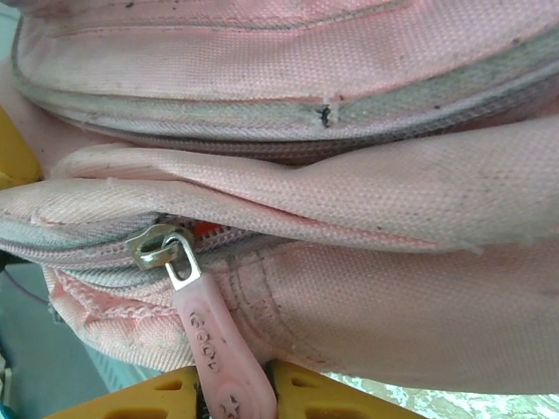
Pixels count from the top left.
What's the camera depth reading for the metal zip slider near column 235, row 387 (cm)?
7.1 cm.
